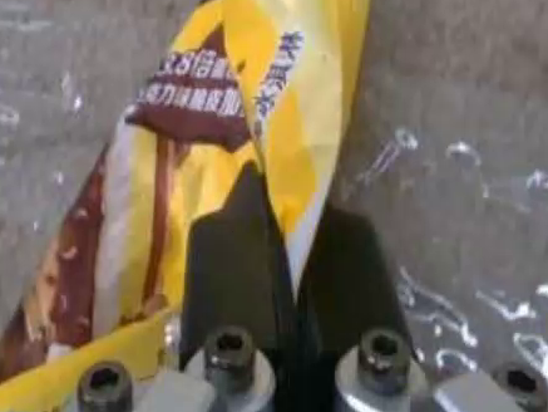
| the point at (543, 344) range from camera | 12 centimetres |
| distance from camera to the point at (50, 35) | 15 centimetres |
| the point at (494, 341) to the point at (50, 35) straight line | 11 centimetres |
| the point at (355, 151) depth value | 14 centimetres |
| camera-to-point at (543, 254) distance | 12 centimetres |
| the point at (11, 102) or the point at (494, 341) nearer camera | the point at (494, 341) |
